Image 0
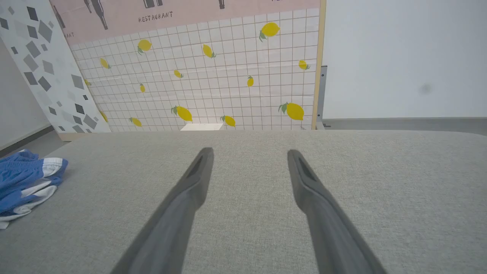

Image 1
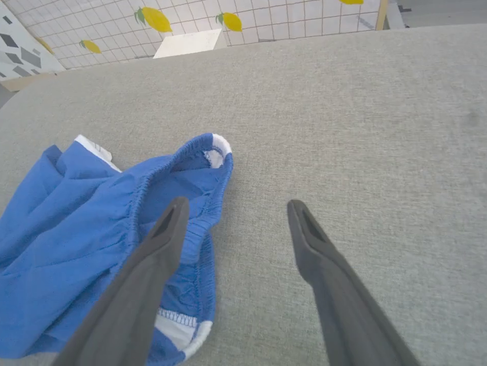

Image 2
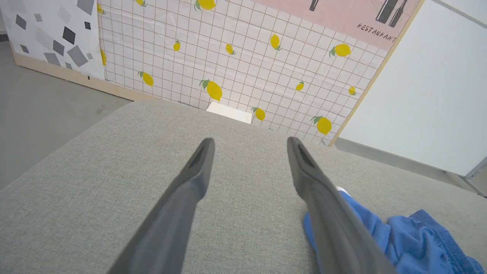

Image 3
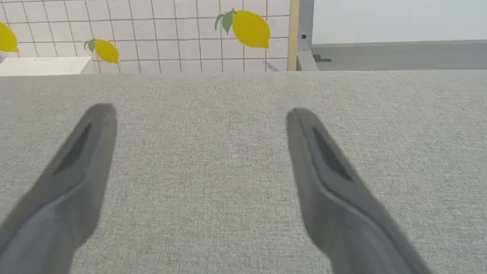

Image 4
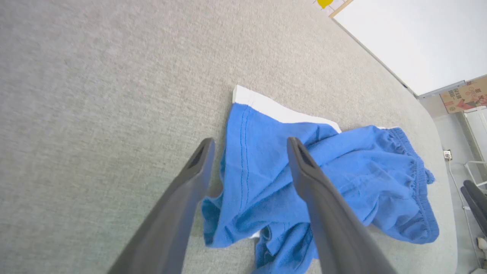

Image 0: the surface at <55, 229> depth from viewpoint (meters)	0.241
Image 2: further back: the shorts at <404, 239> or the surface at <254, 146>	surface at <254, 146>
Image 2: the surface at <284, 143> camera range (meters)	0.412
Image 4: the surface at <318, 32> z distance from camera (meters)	0.301
